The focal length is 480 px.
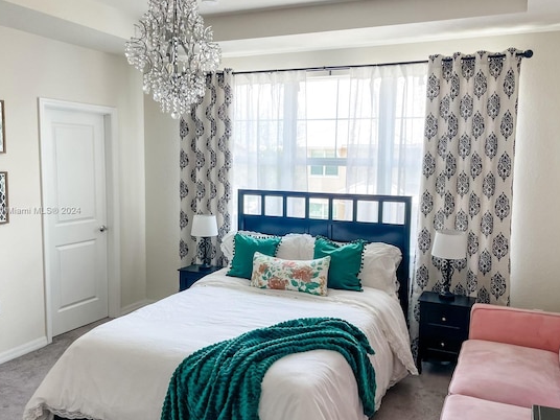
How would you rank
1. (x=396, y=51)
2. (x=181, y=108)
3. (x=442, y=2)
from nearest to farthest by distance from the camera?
(x=181, y=108) < (x=442, y=2) < (x=396, y=51)

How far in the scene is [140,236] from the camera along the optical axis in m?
4.98

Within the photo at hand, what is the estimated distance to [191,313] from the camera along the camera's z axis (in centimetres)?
302

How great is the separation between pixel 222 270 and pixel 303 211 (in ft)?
2.88

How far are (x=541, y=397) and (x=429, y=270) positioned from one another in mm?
1598

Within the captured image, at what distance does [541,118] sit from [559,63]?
402mm

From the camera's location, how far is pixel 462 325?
3.45 meters

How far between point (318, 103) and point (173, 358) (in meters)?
2.62

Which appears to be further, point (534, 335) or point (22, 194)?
point (22, 194)

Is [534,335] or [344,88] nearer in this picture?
[534,335]

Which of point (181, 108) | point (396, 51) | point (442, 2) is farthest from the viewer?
point (396, 51)

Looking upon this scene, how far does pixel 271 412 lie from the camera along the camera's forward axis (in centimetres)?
216

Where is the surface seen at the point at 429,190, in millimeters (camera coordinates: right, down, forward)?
(1174, -151, 3781)

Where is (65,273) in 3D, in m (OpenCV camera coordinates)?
(-1.90, 0.56, 4.28)

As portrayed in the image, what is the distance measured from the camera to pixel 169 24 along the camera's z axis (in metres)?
2.42

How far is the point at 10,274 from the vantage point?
372 centimetres

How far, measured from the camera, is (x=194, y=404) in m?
2.25

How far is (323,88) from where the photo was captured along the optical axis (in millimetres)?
4201

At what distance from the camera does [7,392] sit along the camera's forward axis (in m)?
3.22

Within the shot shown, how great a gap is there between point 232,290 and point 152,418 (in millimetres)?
1307

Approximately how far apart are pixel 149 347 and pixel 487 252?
2544 millimetres

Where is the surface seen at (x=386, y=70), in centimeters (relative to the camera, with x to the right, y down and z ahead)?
(87, -114, 394)
